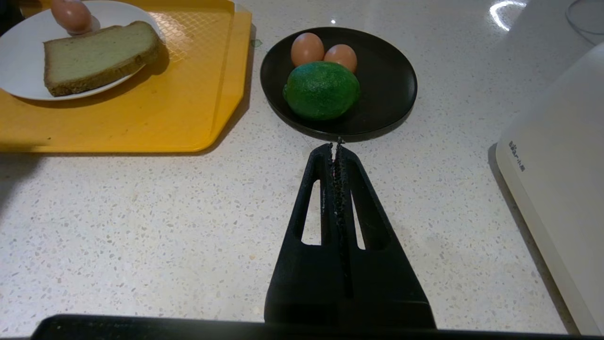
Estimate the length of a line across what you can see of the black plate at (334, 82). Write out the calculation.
Actual size ≈ 19.8 cm
Endpoints: (261, 82), (416, 82)
Apparent size = 416 - 261 = 155 px
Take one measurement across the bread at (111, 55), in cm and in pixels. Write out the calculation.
Actual size ≈ 13.4 cm
Endpoints: (44, 71), (159, 44)
Apparent size = √((159 - 44)² + (71 - 44)²) = 118 px
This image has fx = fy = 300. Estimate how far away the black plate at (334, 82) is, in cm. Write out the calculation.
Depth = focal length × actual size / apparent size = 300 × 19.8 / 155 = 38.3 cm
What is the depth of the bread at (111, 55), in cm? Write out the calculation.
Depth = focal length × actual size / apparent size = 300 × 13.4 / 118 = 34.1 cm
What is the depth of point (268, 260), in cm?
28.1
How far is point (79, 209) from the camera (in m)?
0.297
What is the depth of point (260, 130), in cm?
35.9
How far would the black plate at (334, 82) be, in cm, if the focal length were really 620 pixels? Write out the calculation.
Depth = focal length × actual size / apparent size = 620 × 19.8 / 155 = 79.2 cm
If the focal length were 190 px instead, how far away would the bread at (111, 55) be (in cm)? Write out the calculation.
Depth = focal length × actual size / apparent size = 190 × 13.4 / 118 = 21.6 cm
